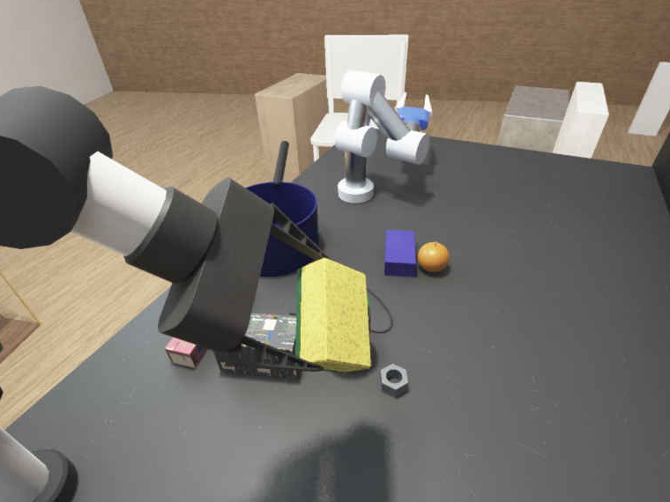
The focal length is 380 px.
**Find the distance between the sponge at column 332, row 317 and the camera. Use centimetres. Tell me briefly.**
About 34.8cm from the camera.

**distance from camera to the spot at pixel column 308, row 347? Use centimetres. Tell me briefly.**
About 34.3cm from the camera.

**Estimate the real-world distance between the sponge at column 332, row 317 and the box at column 399, row 254. Use centimetres. Tell me briefly.**
Looks like 45.0cm.

**Does the nut at column 393, row 387 fall at a range of less than 100cm from the camera? Yes or no?**
yes

**How far back from the lens is the box at column 399, row 254? Use centimetres. Tell me briefly.**
The box at column 399, row 254 sits about 77.3cm away.

**If I'm looking through this camera, how far away is the spot at pixel column 349, row 171? Use centimetres. Tell me briefly.**
Estimated at 96.8cm.

